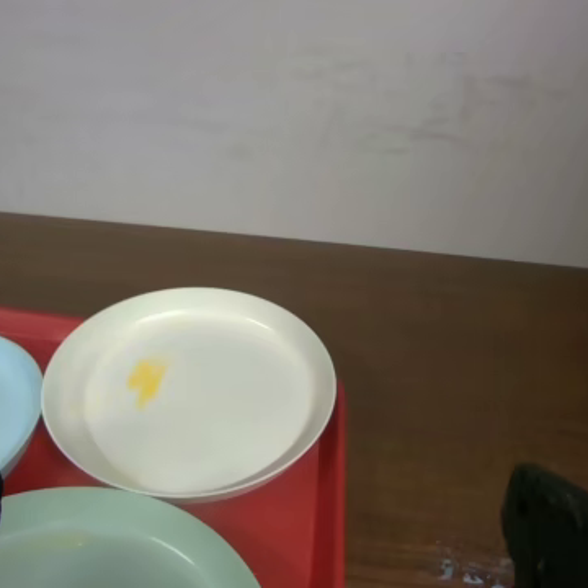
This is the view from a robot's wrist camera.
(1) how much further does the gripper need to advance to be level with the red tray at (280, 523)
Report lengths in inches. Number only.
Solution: 5.2
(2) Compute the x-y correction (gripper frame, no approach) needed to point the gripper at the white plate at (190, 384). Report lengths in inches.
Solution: 1.6 left, 5.4 down
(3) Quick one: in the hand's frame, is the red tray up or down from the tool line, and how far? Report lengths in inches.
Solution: 6.1 down
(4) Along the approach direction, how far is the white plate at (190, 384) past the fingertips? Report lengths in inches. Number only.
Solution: 9.1
